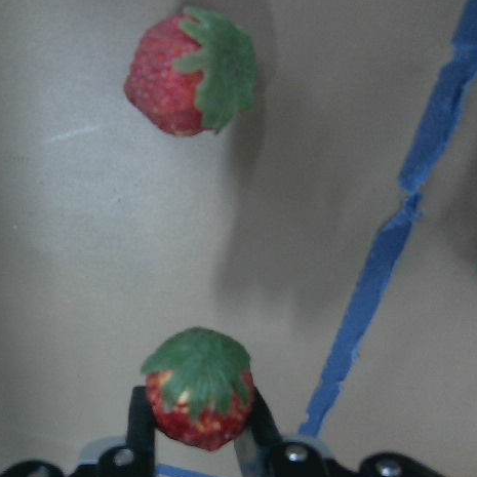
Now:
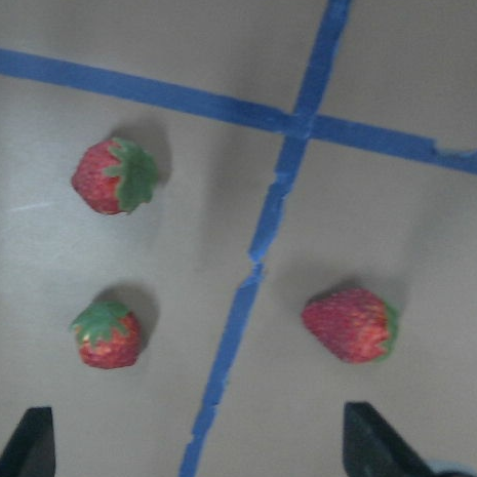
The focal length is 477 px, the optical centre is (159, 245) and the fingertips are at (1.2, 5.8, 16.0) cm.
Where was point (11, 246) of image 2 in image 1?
[54, 190]
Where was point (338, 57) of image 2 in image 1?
out of view
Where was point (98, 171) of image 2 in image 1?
[167, 66]
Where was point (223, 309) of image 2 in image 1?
[355, 260]
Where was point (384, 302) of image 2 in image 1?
out of view
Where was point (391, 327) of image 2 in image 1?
out of view
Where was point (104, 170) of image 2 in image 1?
[175, 63]
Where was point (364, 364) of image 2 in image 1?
out of view
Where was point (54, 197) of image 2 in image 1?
[103, 117]
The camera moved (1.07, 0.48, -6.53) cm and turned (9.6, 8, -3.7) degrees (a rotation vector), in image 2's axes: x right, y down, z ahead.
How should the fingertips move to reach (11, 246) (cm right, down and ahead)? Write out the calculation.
In image 1: (54, 190)
Lens distortion: small
Corrected for the turn = (54, 190) rotated by (-9.6, -8, 3.7) degrees = (-16, 261)
Disparity in x = -16 - 11 = -27 px
Pixels from centre = -16 - 159 = -175 px
Depth = (focal length × move right - pixels from centre × move ahead) / disparity = (477 × 1.07 - (-175) × (-6.53)) / (-27) = (510.39 - 1142.75) / (-27) = -632.36 / (-27) = 23.4 cm
Right of the camera = (x - centre x) × depth / focal length = (11 - 159) × 23.4 / 477 = -7.3 cm
Down from the camera = (y - centre y) × depth / focal length = (246 - 245) × 23.4 / 477 = 0.0 cm
Offset = (right, down, depth) - fingertips = (-7.3, 0.0, 23.4) - (1.2, 5.8, 16.0) = (-8.5, -5.8, 7.4) cm
Is that point where the fingertips would close? no
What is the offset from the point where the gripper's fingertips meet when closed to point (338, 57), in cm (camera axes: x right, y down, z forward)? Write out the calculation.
In image 1: out of view, so can't triangulate
Depth by eye ≈ 18.2 cm
Right of the camera = (x - centre x) × depth / focal length = (338 - 159) × 18.2 / 477 = 6.8 cm
Down from the camera = (y - centre y) × depth / focal length = (57 - 245) × 18.2 / 477 = -7.2 cm
Offset = (right, down, depth) - fingertips = (6.8, -7.2, 18.2) - (1.2, 5.8, 16.0) = (5.6, -13.0, 2.2) cm
Is that point where the fingertips would close? no
